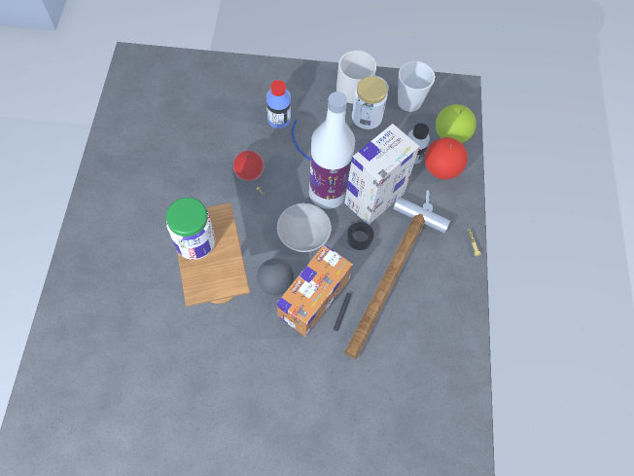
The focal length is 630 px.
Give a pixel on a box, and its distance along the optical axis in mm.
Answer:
(380,173), 1069 mm

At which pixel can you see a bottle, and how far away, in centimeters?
(332, 156), 106.3 centimeters

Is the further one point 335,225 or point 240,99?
point 240,99

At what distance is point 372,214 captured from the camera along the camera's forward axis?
119.1cm

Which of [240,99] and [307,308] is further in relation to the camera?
[240,99]

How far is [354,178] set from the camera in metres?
1.134

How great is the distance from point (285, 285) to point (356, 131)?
1.290ft

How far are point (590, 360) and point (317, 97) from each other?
3.711ft

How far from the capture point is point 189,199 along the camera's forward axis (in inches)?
37.04

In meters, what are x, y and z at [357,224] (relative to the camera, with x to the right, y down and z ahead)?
(0.078, -0.026, 1.203)

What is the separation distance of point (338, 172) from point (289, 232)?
168 millimetres

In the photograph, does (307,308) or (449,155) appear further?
(449,155)

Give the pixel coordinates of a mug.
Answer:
[354, 69]

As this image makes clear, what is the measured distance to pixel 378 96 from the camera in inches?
48.34

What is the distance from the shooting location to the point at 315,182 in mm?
1164

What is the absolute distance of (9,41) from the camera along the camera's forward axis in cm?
223.0

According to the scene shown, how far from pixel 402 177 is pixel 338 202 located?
141 millimetres

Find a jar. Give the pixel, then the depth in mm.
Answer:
(369, 102), 1233 mm

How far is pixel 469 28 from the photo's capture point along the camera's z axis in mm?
2335

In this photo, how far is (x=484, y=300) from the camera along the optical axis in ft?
3.832

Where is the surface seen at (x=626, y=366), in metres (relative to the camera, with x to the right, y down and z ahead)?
(0.893, 0.370, 1.817)
